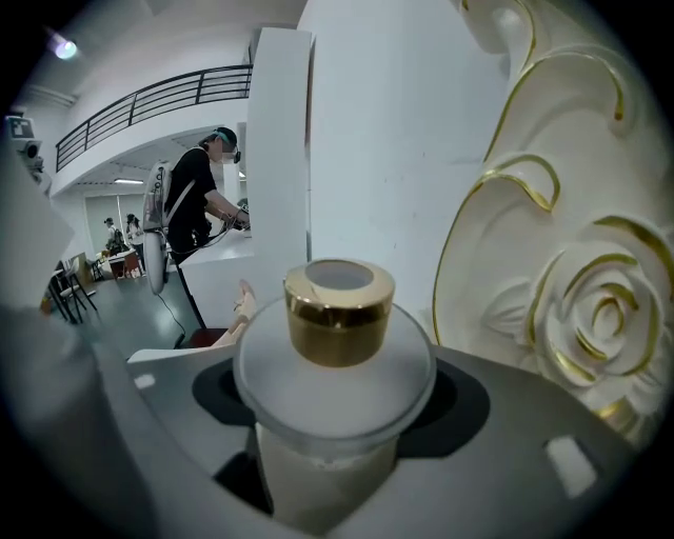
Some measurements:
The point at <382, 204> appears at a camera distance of 24 cm.
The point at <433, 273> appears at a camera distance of 17 cm.
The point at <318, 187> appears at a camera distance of 56 cm.
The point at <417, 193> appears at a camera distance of 17 cm.
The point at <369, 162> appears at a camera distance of 25 cm.
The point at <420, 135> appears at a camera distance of 14 cm.
